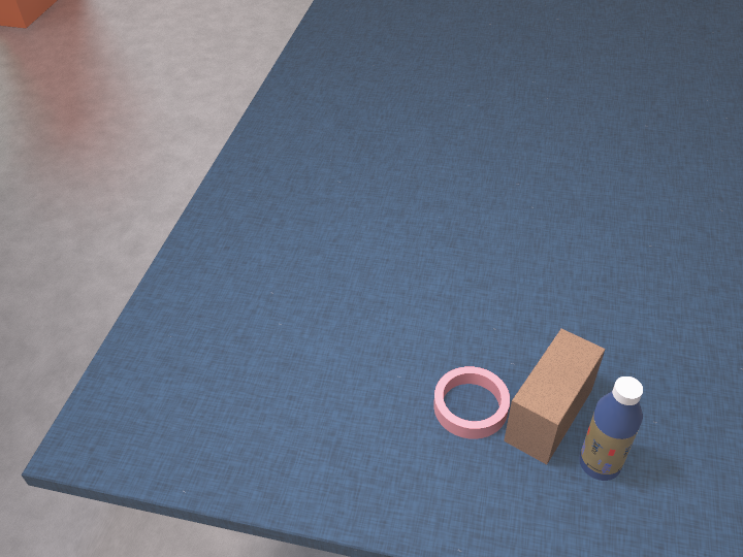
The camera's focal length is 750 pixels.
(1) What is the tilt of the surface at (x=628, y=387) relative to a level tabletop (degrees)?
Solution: 0°
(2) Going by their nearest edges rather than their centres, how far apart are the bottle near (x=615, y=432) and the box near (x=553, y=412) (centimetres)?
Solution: 2.7cm
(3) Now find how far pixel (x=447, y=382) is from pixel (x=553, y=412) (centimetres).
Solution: 16.3cm
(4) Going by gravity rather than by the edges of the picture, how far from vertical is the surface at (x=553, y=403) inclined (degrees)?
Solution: 90°
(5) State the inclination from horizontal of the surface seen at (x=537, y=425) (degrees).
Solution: 90°
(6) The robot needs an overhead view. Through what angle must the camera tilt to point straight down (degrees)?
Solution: 44°
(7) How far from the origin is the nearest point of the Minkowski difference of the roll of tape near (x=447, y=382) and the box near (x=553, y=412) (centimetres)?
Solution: 1.2cm
